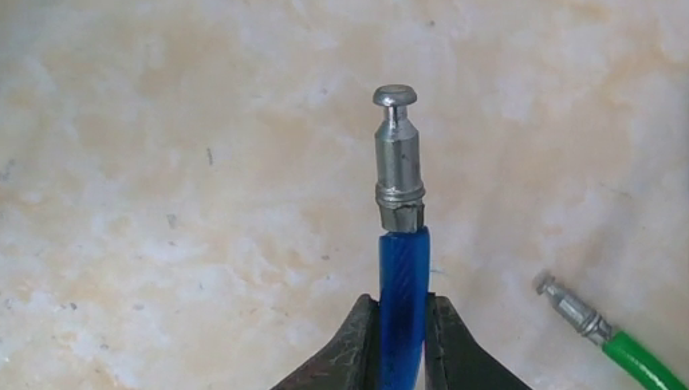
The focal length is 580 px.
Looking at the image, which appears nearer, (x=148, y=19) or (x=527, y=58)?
(x=527, y=58)

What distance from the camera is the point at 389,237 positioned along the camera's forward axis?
13.4cm

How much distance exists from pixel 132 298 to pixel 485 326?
14.8cm

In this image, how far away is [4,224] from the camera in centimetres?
27.0

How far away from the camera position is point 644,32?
0.235 m

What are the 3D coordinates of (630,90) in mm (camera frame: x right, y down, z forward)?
(120, -44, 232)

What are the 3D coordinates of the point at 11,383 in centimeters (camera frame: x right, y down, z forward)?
(-13.8, 8.0, 25.8)

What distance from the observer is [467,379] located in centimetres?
8.6

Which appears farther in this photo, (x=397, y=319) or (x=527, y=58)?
(x=527, y=58)

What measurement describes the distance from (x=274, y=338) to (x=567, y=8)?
18.7 cm

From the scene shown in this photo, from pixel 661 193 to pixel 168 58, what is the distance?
219mm

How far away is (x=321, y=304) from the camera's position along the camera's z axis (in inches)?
9.44

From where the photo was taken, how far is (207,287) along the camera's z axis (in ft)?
0.819

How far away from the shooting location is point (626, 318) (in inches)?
8.52

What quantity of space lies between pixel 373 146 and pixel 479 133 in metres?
0.045

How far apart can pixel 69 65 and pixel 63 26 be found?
19mm

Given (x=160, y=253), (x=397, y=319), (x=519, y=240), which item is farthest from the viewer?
(x=160, y=253)

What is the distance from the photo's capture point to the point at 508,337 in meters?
0.224

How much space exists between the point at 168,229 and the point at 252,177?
0.138 feet

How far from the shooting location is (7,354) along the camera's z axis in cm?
26.0

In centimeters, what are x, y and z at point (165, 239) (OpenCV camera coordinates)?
(-7.4, 1.9, 25.7)

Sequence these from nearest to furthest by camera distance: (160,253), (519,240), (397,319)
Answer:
(397,319)
(519,240)
(160,253)
